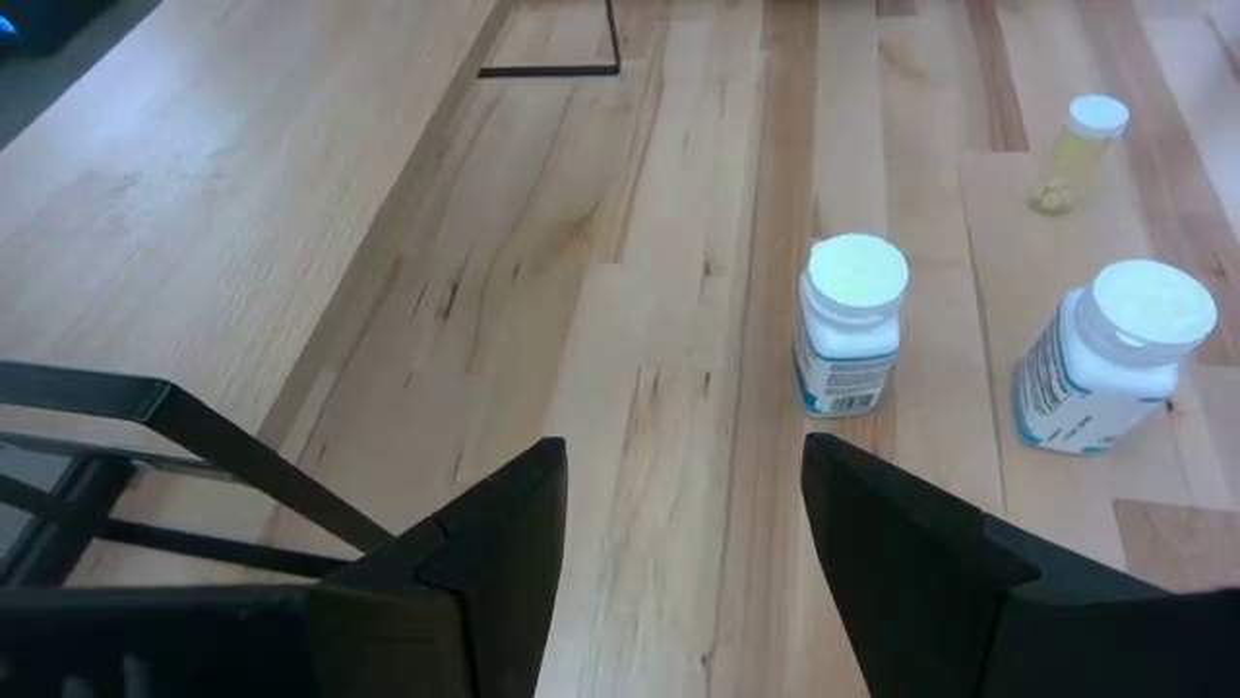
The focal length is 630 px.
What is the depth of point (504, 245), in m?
0.401
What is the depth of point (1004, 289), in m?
0.334
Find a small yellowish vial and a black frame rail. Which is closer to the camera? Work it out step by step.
Small yellowish vial: pixel (1095, 125), depth: about 30.9 cm
Black frame rail: pixel (126, 398), depth: about 14.2 cm
Comparison: 14.2 < 30.9
Answer: black frame rail
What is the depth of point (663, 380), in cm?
33.1
